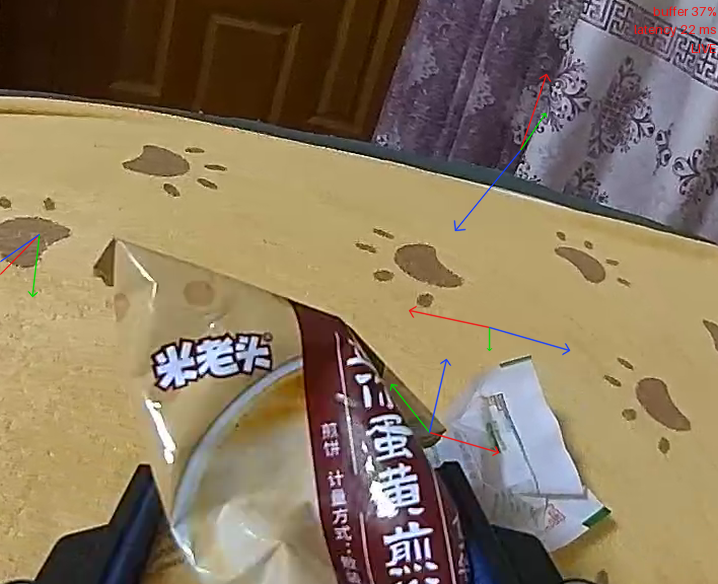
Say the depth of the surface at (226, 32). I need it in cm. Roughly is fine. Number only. 115
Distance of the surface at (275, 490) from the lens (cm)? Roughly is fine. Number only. 9
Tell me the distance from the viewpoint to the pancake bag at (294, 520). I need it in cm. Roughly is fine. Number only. 9
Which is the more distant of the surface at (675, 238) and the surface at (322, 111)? surface at (322, 111)
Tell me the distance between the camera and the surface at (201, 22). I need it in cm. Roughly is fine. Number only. 112
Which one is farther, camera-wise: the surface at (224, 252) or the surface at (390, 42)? surface at (390, 42)
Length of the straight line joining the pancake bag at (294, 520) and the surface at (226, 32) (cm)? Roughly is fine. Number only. 122
